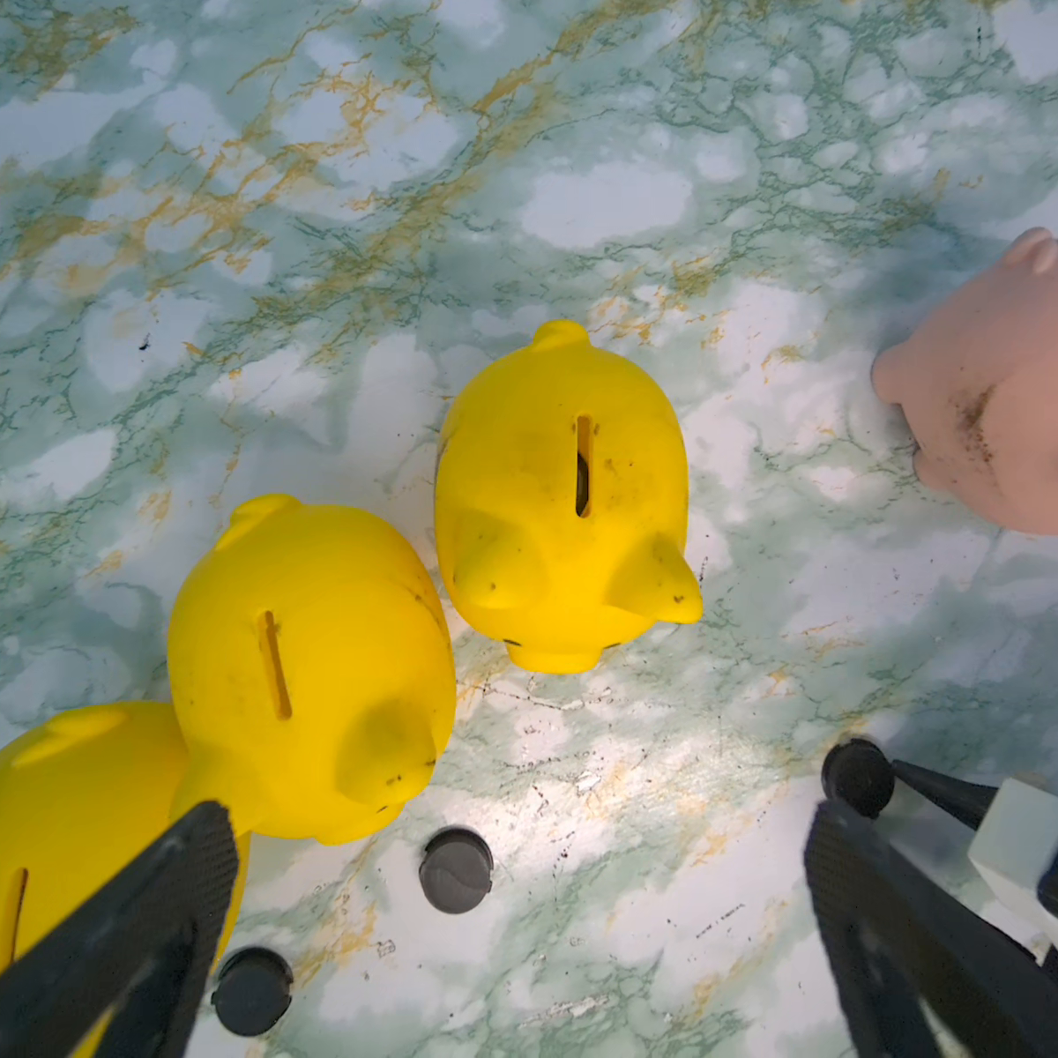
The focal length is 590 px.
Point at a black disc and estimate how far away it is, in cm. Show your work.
Position in the image: (459, 857)
Edge pixels: (420, 868), (491, 873)
Span in pixels = √((491 − 420)² + (873 − 868)²) = 71 px
True span ≈ 3.4 cm
Distance from the camera = focal length × true span / span in pixels = 590 × 3.4 / 71 = 28.3 cm
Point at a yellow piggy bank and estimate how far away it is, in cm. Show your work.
Position in the image: (560, 490)
Edge pixels: (435, 510), (688, 484)
Span in pixels = √((688 − 435)² + (510 − 484)²) = 254 px
True span ≈ 9.0 cm
Distance from the camera = focal length × true span / span in pixels = 590 × 9.0 / 254 = 20.9 cm
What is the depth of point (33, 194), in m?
0.276
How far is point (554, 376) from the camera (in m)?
0.201
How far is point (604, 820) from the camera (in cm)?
29.3
